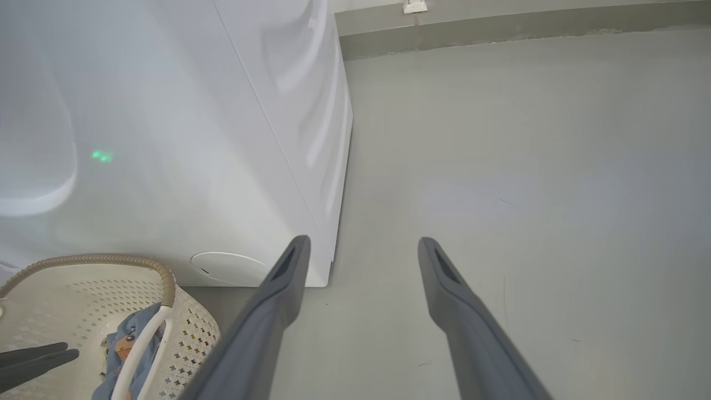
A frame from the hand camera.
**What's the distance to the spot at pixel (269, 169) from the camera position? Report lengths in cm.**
19.6 cm

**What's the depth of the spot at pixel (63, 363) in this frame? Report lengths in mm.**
342 mm

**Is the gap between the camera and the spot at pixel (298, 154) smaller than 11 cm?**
no

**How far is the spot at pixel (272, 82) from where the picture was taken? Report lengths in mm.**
203 mm

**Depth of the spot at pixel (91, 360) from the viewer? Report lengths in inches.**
14.4 in

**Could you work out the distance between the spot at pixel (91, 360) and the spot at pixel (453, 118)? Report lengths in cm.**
68.9 cm

